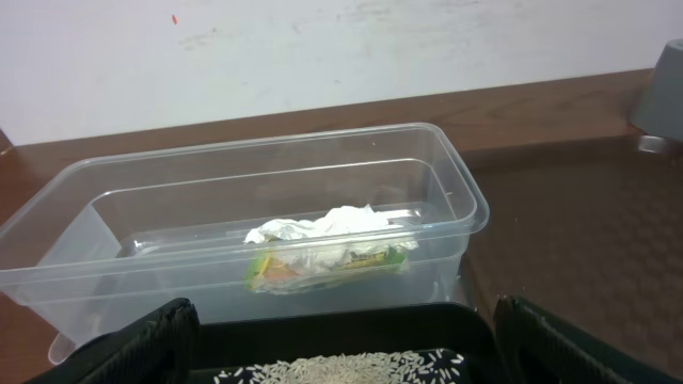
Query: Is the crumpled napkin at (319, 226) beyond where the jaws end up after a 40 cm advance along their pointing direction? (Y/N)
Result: N.
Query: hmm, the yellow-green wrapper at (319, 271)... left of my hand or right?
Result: Left.
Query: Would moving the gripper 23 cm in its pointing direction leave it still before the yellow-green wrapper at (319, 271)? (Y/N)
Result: N.
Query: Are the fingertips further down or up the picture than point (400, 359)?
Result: Up.
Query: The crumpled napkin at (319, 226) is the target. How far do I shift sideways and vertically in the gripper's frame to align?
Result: Left by 2.0 cm; down by 8.2 cm.
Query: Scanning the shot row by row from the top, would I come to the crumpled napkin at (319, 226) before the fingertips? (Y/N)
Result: Y.
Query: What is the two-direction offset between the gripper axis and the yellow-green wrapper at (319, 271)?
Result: Left by 1.5 cm; down by 6.6 cm.
